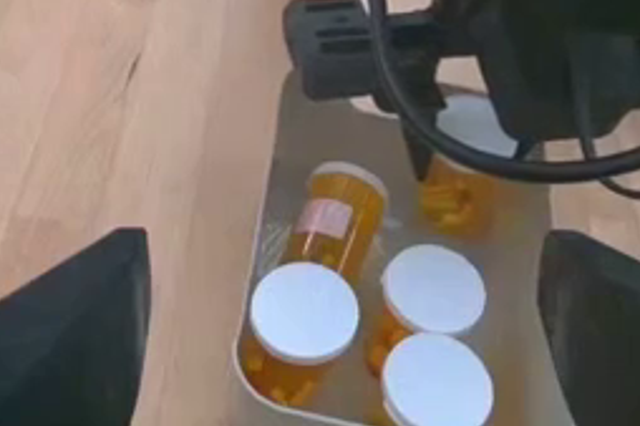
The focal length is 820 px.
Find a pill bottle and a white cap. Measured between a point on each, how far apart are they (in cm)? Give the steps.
Pill bottle: pixel (303, 298), depth ≈ 34.3 cm
White cap: pixel (432, 379), depth ≈ 32.8 cm
Difference across the image ≈ 5.9 cm
Depth difference = 34.3 − 32.8 = 1.5 cm
Distance = √(difference across the image² + depth difference²) = √(5.9² + 1.5²) = 6.1 cm
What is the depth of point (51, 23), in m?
0.53
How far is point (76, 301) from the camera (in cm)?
8.4
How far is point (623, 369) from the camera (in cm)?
8.4
